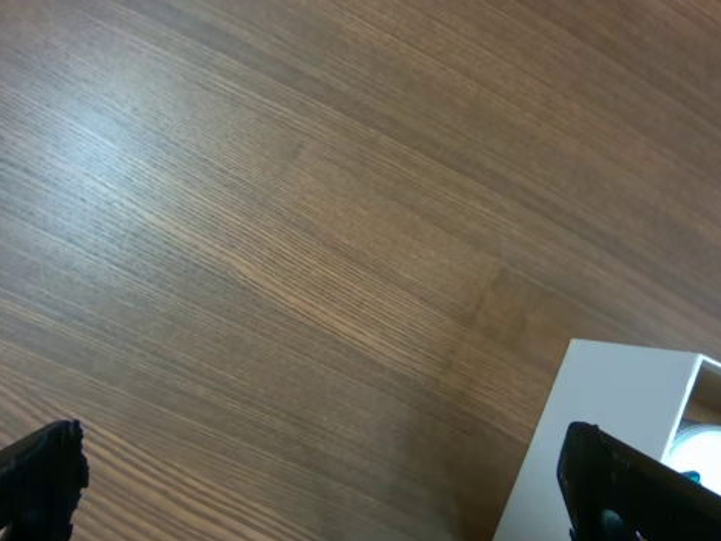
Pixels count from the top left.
Does the camera see pixel (678, 64) at a greater distance than pixel (269, 197)?
[A] No
[B] Yes
[B]
camera to pixel (550, 277) longer than camera to the jar lid at (720, 463)?
[A] Yes
[B] No
[A]
How far into the scene is pixel (310, 136), counting from the camera?
[A] 336mm
[B] 153mm
[A]
Say how much deeper pixel (514, 43) sits than pixel (269, 301).
[A] 34mm
[B] 22mm
[C] 53mm
[D] 14mm
[C]
How far does pixel (48, 216) lie from the point of view of this shot?
[A] 568mm
[B] 295mm
[B]
I'm wondering how far pixel (678, 64) is from the jar lid at (720, 463).
[A] 429mm
[B] 300mm
[B]
